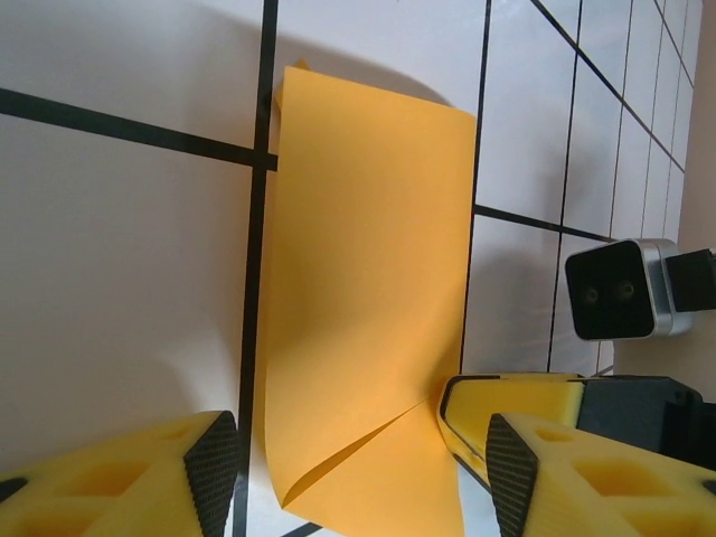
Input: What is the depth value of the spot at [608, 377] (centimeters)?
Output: 15.0 centimeters
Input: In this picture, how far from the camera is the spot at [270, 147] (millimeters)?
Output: 106 millimeters
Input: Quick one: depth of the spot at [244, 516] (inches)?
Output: 4.3 inches
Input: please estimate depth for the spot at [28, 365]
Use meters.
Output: 0.075 meters
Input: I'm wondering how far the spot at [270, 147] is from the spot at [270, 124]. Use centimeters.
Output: 0.5 centimeters
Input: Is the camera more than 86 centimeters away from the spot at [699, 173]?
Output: nope
